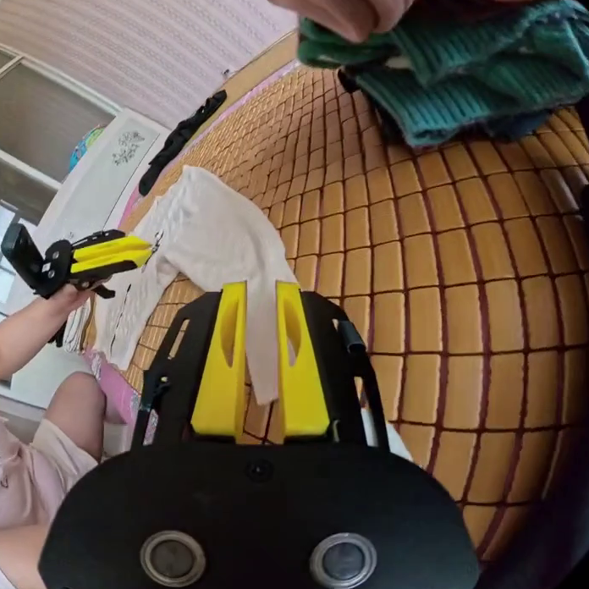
Prompt: whether the surface at (x=314, y=492) is farther from the viewer than the surface at (x=313, y=392)
(A) Yes
(B) No
Response: (B) No

Prompt: how far is the surface at (x=203, y=393) from the surface at (x=299, y=388) in real life
(A) 1.7 inches
(B) 4.0 inches
(C) 1.1 inches
(D) 2.6 inches
Response: (C) 1.1 inches

Prompt: what is distance of the surface at (x=446, y=360) to the camera
(A) 21.3 inches
(B) 12.6 inches
(C) 7.5 inches
(D) 4.4 inches
Response: (D) 4.4 inches

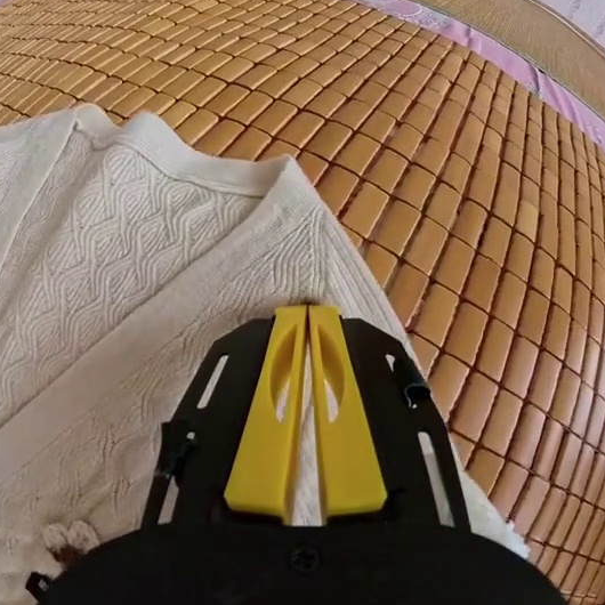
Prompt: whether the surface at (x=61, y=320) is farther from the viewer than the surface at (x=250, y=420)
(A) Yes
(B) No
Response: (A) Yes

Prompt: how far is the surface at (x=61, y=320) from the surface at (x=316, y=118) in real life
(A) 4.9 inches
(B) 8.0 inches
Response: (B) 8.0 inches

Prompt: what is distance of the surface at (x=183, y=72) to the camera
(A) 8.4 inches
(B) 4.5 inches
(C) 16.0 inches
(D) 30.4 inches
Response: (A) 8.4 inches

